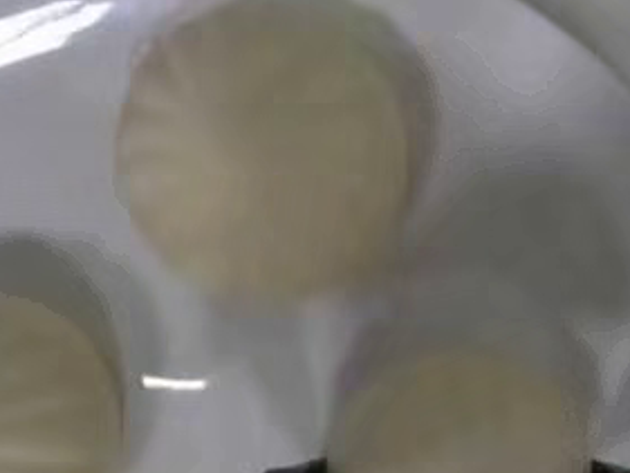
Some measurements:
<question>How far are pixel [615, 375] and pixel [122, 406] from each other (mm)?</question>
<answer>Approximately 157 millimetres.</answer>
<question>How far are pixel [400, 276] and pixel [626, 240] from each other (mm)?</question>
<answer>Approximately 72 millimetres.</answer>
<question>How far are pixel [108, 265] and pixel [169, 465] from each other (mm)?</question>
<answer>Approximately 65 millimetres.</answer>
<question>Is distance camera to pixel [14, 162] smaller than 300 millimetres?</question>
<answer>Yes.</answer>
<question>camera to pixel [169, 465] distance pls
(Unit: mm)</question>
<answer>Approximately 236 millimetres.</answer>
<question>Find the distance between pixel [400, 276] and the camera. (Unit: mm)</question>
<answer>Approximately 233 millimetres.</answer>
